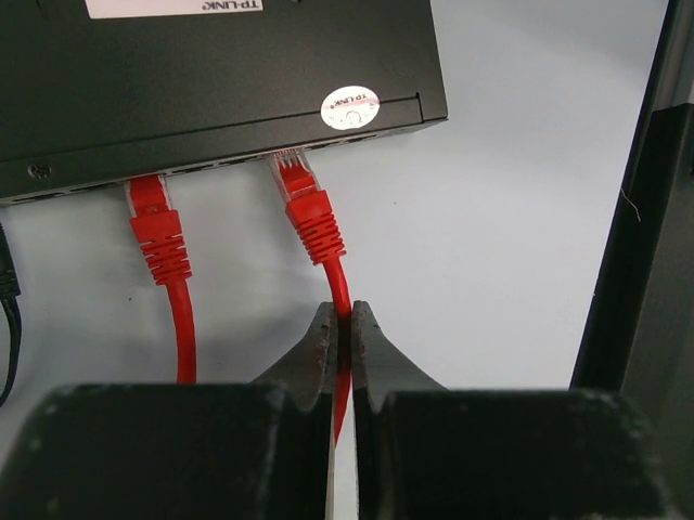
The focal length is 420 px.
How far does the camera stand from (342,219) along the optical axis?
0.166m

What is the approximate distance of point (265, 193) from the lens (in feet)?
0.509

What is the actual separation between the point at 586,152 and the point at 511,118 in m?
0.047

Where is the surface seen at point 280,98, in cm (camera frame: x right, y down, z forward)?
(-2.1, -4.8, 13.0)

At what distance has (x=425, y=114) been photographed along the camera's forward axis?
146mm

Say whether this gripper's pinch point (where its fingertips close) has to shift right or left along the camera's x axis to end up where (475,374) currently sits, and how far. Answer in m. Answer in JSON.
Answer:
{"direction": "right", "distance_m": 0.060}

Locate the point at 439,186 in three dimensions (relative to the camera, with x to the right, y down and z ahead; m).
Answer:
(0.038, -0.029, 0.179)

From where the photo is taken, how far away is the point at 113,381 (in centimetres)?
14.3

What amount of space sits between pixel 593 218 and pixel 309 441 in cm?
20.9

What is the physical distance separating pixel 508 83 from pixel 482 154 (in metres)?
0.034

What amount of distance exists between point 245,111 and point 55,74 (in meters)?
0.048

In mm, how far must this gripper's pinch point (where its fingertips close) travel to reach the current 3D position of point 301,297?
21

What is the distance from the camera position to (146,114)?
119 millimetres

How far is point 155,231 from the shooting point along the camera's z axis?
12.1cm

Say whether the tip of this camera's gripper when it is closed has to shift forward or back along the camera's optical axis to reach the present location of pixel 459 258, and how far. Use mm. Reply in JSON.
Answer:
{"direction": "forward", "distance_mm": 36}

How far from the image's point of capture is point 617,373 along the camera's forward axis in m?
0.226

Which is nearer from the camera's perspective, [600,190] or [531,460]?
[531,460]

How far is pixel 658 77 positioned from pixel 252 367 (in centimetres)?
24.7

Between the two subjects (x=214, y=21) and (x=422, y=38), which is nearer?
(x=214, y=21)

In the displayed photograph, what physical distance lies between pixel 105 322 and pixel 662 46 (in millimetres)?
287

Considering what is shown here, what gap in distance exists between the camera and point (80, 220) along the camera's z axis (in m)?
0.136

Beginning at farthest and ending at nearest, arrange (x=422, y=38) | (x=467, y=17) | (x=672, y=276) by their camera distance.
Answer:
1. (x=672, y=276)
2. (x=467, y=17)
3. (x=422, y=38)

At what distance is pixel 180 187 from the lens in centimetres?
14.5

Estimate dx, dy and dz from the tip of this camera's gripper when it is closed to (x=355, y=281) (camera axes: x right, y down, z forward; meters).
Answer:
(0.004, -0.008, 0.020)

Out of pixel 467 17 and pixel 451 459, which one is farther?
pixel 467 17

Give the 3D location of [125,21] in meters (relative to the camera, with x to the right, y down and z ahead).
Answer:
(-0.060, -0.063, 0.114)

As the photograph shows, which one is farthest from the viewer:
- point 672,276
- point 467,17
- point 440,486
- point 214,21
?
point 672,276
